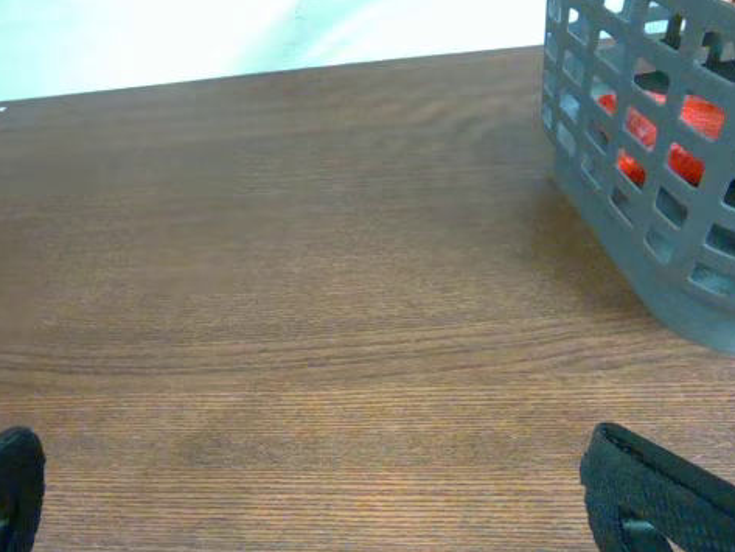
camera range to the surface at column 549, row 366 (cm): 26.8
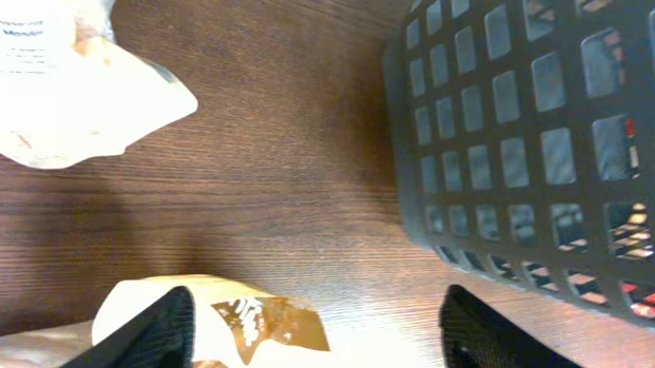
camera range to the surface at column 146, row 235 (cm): 20.2
